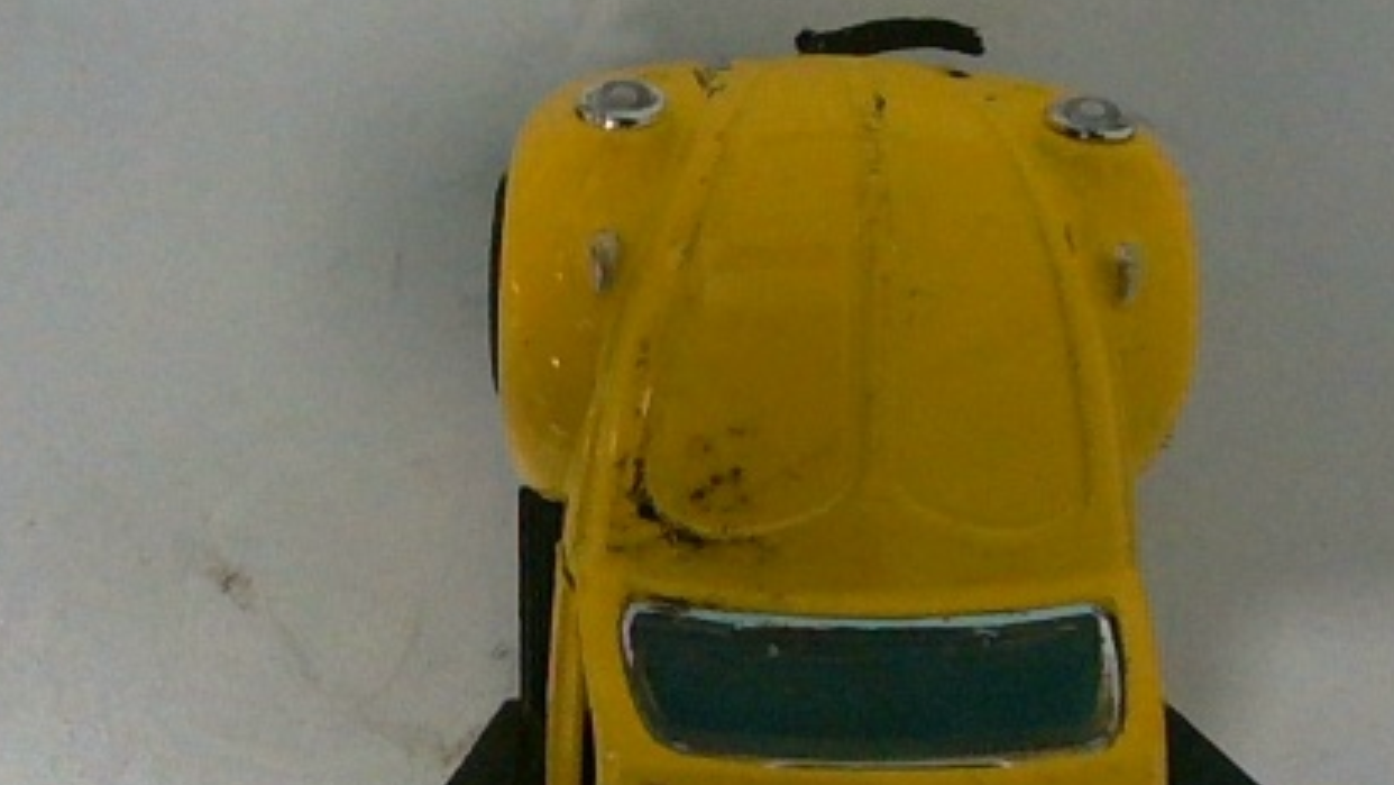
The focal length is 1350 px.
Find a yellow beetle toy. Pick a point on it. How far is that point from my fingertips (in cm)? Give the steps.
Where the fingertips would meet: at (756, 722), depth ≈ 10.0 cm
Yellow beetle toy: at (850, 439), depth ≈ 8.0 cm
Forward = object depth − fingertip depth = 8.0 − 10.0 = -2.0 cm
Right of the fingertips ≈ 0.4 cm
Down from the fingertips ≈ -2.1 cm
Total distance = √(forward² + right² + down²) = √((-2.0)² + 0.4² + (-2.1)²) = 2.9 cm
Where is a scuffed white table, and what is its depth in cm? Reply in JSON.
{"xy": [11, 271], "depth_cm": 10.7}
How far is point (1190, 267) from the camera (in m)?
0.087
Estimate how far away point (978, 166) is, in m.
0.084
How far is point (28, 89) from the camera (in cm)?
10.5
